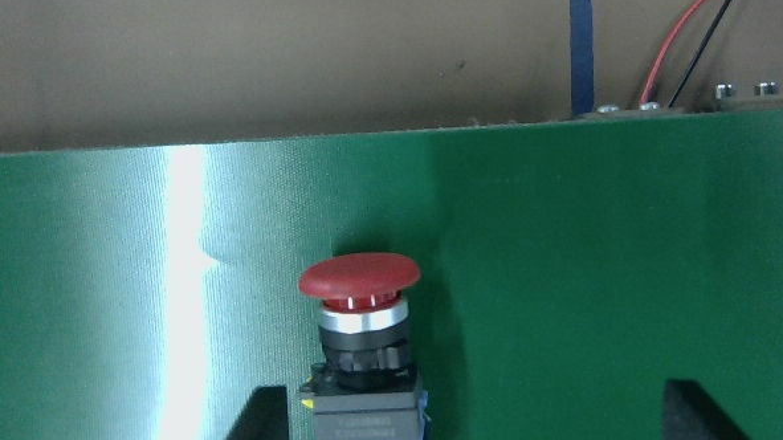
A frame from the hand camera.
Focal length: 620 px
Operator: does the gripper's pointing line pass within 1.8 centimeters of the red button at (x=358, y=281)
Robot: No.
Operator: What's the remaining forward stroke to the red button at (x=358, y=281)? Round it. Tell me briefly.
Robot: The approach depth from the fingertips to the red button at (x=358, y=281) is about 4 centimeters.
